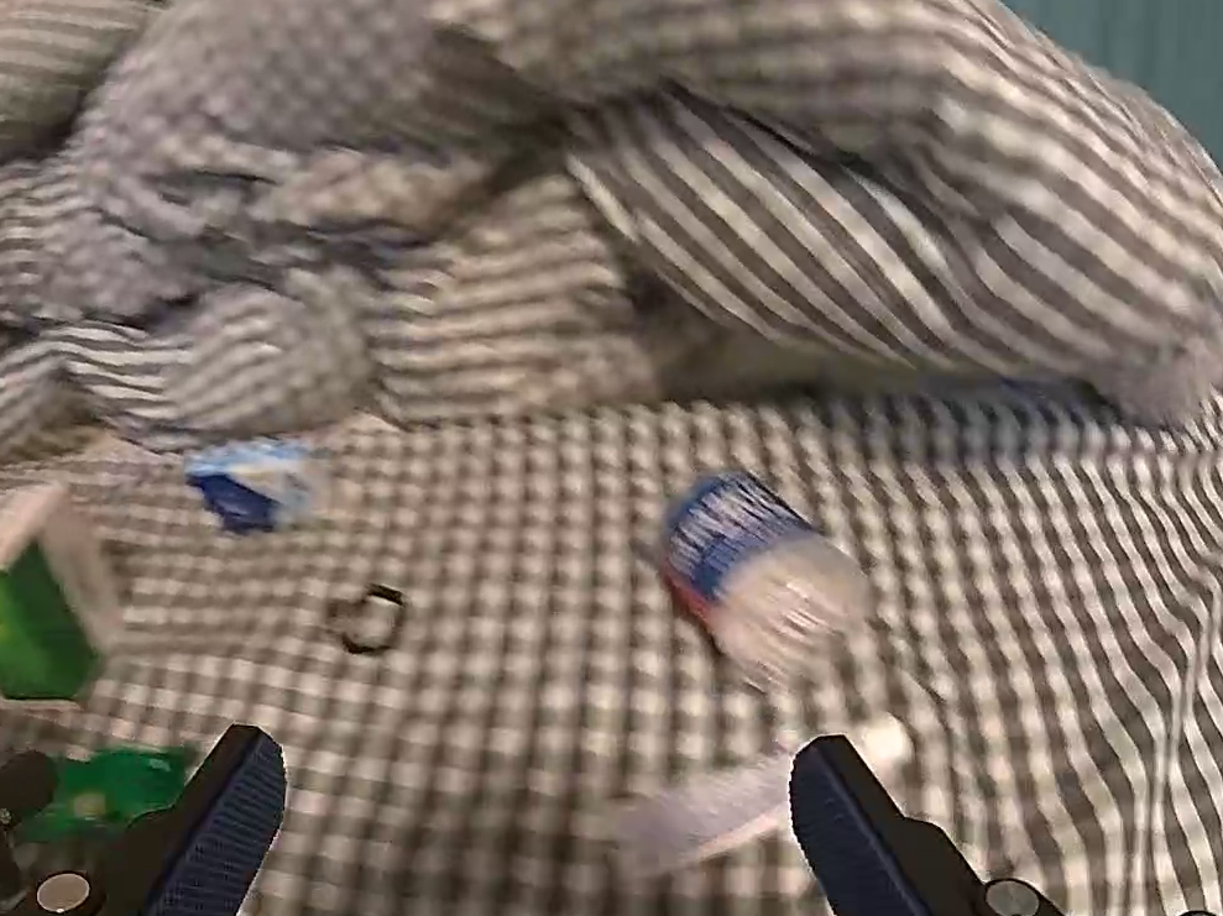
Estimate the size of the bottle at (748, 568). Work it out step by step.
Physical size ≈ 8.9 cm
Edges: (678, 499), (828, 648)
Size in pixels = √((828 − 678)² + (648 − 499)²) = 211 px
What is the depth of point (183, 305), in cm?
48.6
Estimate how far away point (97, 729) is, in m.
0.315
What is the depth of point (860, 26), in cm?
21.2
